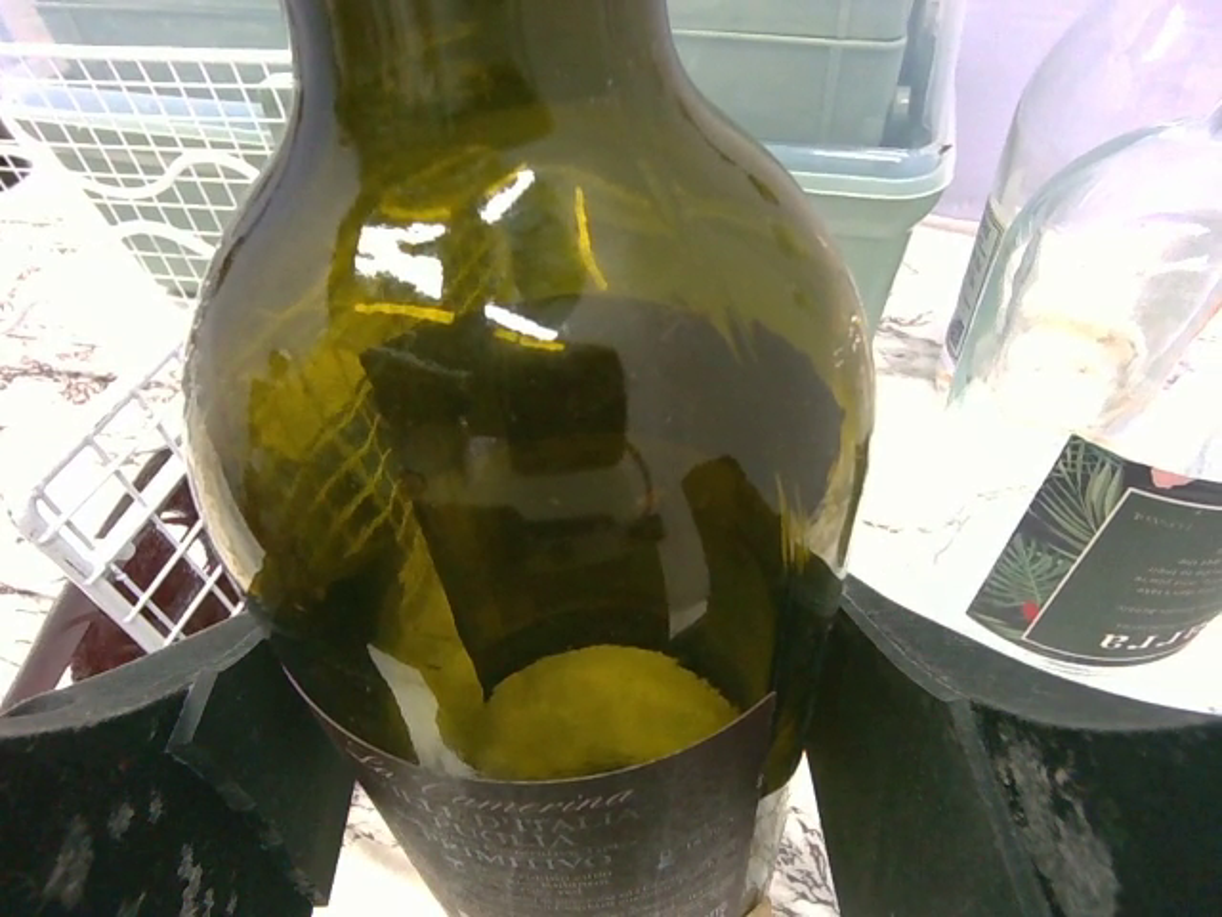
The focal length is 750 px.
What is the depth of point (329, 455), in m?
0.066
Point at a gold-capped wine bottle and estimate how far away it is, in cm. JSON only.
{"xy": [531, 383], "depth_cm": 6.1}
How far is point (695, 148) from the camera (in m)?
0.067
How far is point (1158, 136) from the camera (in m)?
0.165
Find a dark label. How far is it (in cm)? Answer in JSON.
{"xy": [1104, 577], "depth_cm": 18.8}
